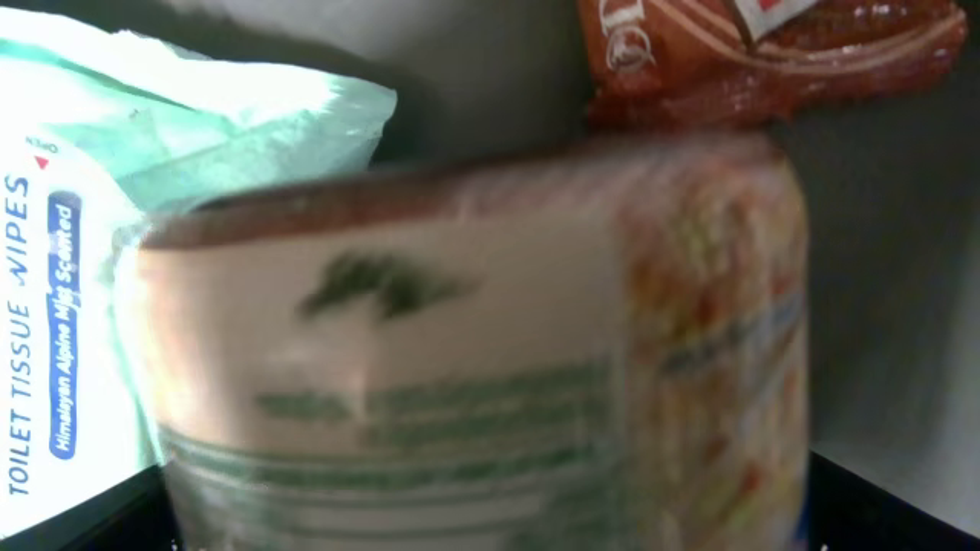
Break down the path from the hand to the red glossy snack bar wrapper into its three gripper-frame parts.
Right 27 millimetres, up 68 millimetres, forward 3 millimetres.

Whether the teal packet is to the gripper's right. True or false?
False.

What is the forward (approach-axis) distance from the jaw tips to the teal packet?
6 millimetres.

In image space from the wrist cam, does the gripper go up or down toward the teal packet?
Up.

